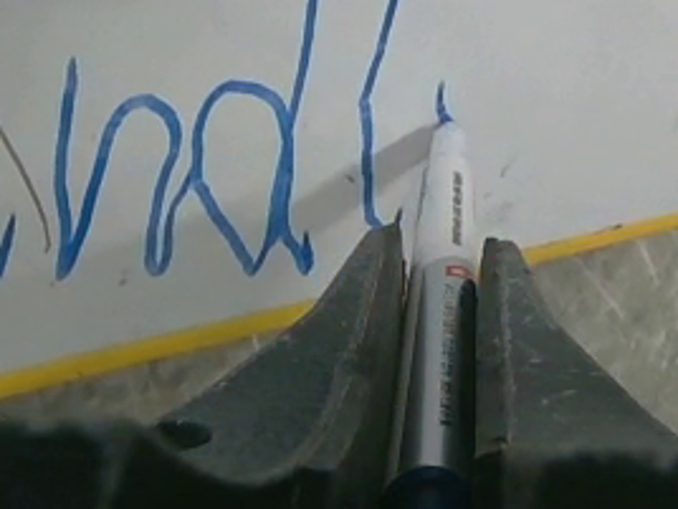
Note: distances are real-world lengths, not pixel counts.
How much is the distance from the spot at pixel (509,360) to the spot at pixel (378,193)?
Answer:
approx. 12.5cm
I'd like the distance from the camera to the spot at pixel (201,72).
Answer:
approx. 17.8cm
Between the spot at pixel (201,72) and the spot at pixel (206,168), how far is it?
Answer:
approx. 2.1cm
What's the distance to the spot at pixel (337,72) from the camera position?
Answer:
approx. 19.3cm
